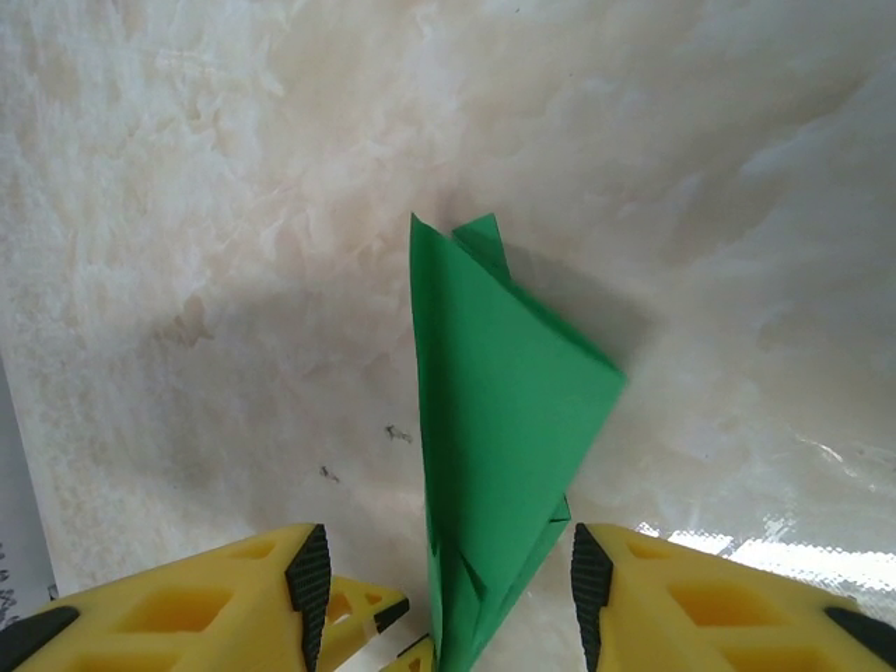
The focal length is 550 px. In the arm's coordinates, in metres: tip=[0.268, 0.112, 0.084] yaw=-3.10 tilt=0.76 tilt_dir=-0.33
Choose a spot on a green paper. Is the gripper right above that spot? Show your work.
Green paper: pixel (518, 391)
Going straight down, the gripper lands at: (634, 431)
Offset right in the image ~ -0.035 m
Offset up in the image ~ 0.005 m
Image right, in the arm's axes = (cos(yaw), sin(yaw)) = (cos(-3.10), sin(-3.10)) = (-0.999, -0.042)
Image up, in the arm's axes = (-sin(yaw), cos(yaw)) = (0.042, -0.999)
Move = offset right * image right + offset up * image up = -0.035 * (-0.999, -0.042) + 0.005 * (0.042, -0.999) = (0.035, -0.004) m
New position = tip + move = (0.268, 0.112) + (0.035, -0.004) = (0.303, 0.108) m
Distance to move = sqrt(0.035**2 + (-0.004)**2) = 0.035 m
Lined up (within 0.02 m)? 0.035 >= 0.02, so no
